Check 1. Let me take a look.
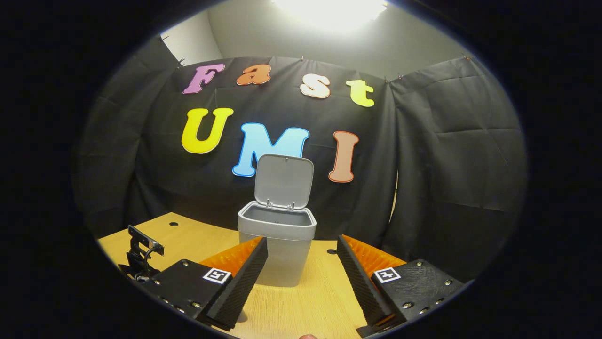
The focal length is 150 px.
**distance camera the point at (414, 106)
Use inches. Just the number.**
25.6

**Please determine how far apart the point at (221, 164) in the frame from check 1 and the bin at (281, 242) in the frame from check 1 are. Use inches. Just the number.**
21.7

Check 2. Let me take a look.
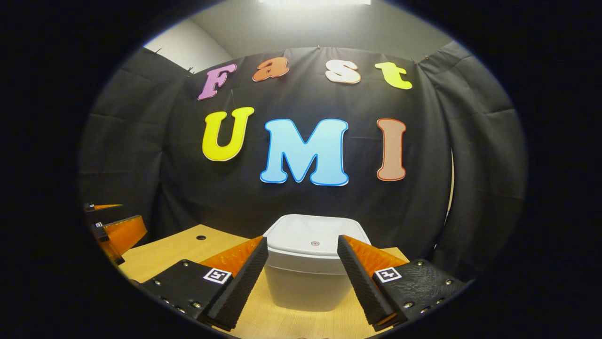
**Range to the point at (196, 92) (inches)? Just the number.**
26.6

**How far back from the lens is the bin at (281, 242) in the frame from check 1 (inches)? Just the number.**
13.1

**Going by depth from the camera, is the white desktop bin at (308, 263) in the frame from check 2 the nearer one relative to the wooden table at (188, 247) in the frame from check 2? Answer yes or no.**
Yes

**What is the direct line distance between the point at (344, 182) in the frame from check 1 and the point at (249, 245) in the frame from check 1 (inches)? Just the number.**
28.8

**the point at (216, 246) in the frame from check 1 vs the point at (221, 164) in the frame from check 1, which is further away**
point at (221, 164) in the frame from check 1

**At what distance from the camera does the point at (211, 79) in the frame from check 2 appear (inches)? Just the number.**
26.9

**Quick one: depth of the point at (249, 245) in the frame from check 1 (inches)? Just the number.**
4.9

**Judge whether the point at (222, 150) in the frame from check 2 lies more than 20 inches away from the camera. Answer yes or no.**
Yes

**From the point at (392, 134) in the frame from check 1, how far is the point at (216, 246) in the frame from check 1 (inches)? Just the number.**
45.4

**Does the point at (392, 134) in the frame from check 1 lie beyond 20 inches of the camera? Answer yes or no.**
Yes

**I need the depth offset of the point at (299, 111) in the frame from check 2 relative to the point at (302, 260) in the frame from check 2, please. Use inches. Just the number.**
16.3

